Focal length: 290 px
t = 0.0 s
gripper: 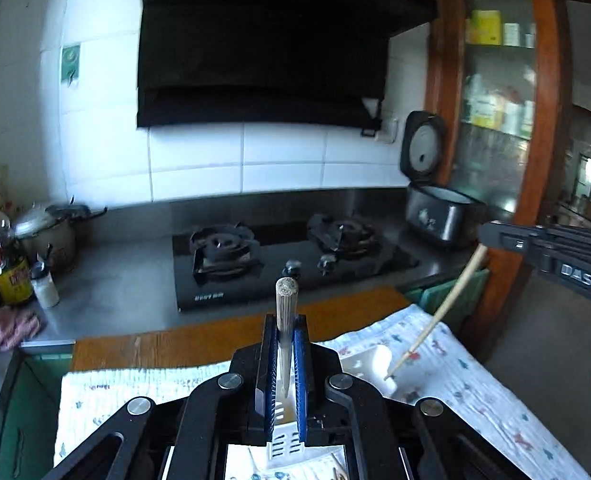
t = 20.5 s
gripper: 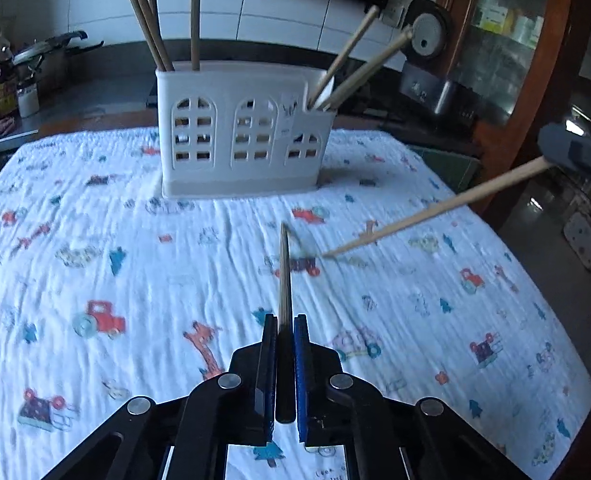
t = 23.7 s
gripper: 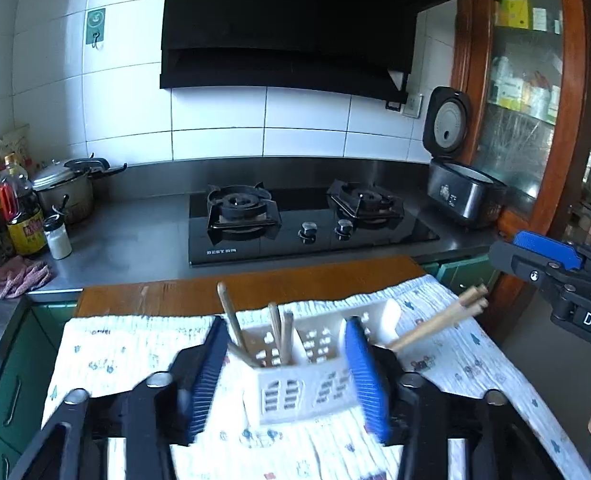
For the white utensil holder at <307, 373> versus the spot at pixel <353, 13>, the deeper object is the spot at pixel <353, 13>.
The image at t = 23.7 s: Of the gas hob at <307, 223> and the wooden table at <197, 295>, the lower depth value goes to the wooden table.
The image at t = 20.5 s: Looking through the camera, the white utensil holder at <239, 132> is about 0.278 meters away.
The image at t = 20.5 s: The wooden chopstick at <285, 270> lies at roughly 0.208 meters from the camera.
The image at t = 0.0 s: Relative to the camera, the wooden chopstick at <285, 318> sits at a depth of 0.109 meters.
